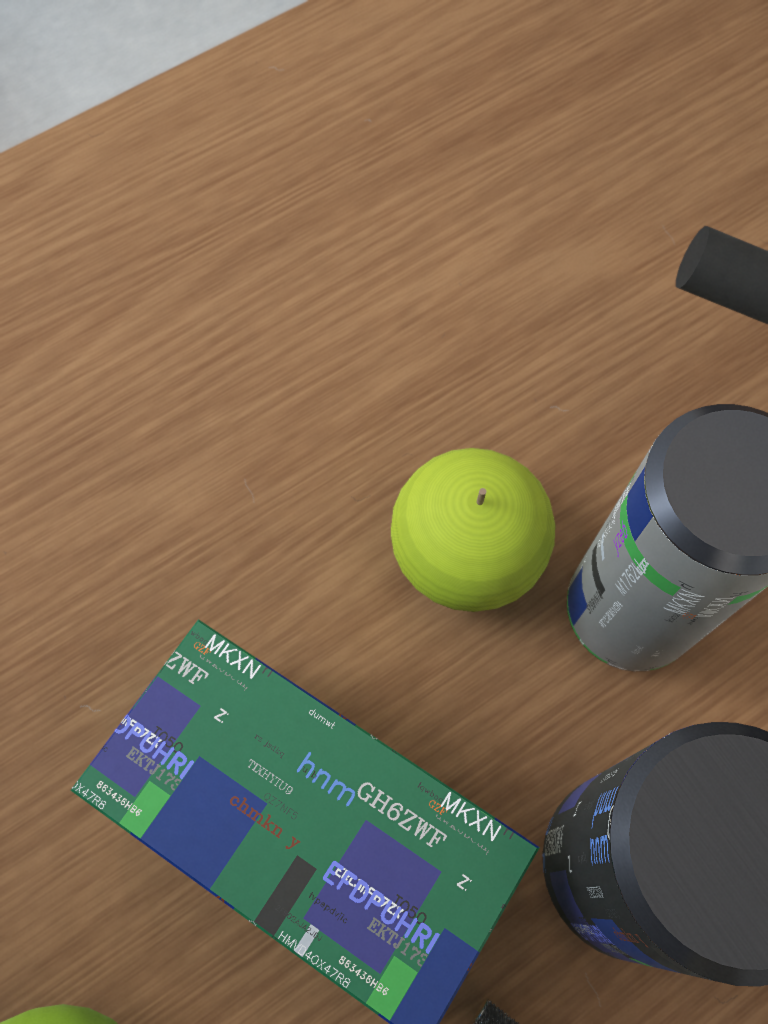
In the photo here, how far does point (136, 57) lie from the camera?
1.47 m

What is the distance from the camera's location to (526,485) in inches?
14.67

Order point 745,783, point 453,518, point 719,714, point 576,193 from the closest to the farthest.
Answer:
point 745,783
point 453,518
point 719,714
point 576,193

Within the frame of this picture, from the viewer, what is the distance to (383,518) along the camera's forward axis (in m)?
0.42

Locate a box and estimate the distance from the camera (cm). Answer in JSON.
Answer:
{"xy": [309, 827], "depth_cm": 31.0}

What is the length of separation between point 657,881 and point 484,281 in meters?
0.29

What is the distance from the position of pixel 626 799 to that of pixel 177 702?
14.3 centimetres

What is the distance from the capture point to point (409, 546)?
0.37m

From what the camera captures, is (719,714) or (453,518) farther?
(719,714)

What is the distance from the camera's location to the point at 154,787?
0.31 m

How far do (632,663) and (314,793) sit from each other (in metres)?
0.14

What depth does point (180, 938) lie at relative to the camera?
36.5 centimetres

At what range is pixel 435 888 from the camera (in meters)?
0.30

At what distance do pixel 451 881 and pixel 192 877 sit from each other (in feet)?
0.26

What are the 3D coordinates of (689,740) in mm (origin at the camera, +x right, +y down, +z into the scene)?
(82, 61, 272)

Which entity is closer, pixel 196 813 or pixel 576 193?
pixel 196 813

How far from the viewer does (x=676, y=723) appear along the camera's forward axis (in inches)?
15.52

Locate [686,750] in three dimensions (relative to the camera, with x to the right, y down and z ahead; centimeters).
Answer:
(8.1, 6.4, 27.0)
